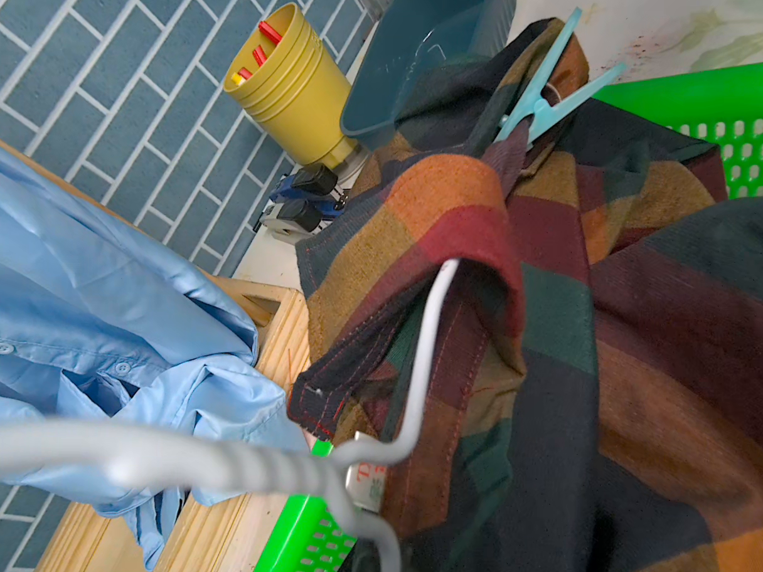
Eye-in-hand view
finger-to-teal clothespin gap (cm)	15.1
